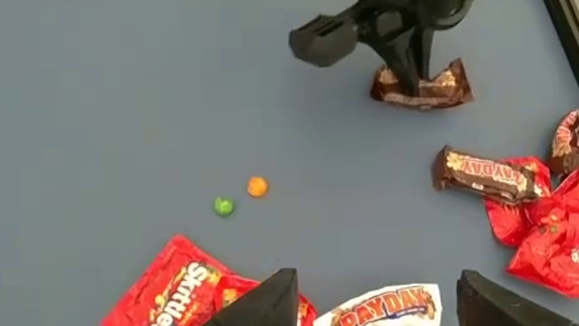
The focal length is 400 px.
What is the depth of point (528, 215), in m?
0.350
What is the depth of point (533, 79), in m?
0.422
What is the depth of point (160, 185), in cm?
32.4
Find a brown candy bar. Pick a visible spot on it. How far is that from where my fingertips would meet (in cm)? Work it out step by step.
Where the fingertips would meet: at (382, 282), depth ≈ 10.9 cm
Brown candy bar: at (499, 180), depth ≈ 35.1 cm
Ahead = object depth − fingertip depth = 35.1 − 10.9 = 24.2 cm
Right of the fingertips ≈ 12.6 cm
Down from the fingertips ≈ -4.8 cm
Distance = √(ahead² + right² + down²) = √(24.2² + 12.6² + (-4.8)²) = 27.7 cm
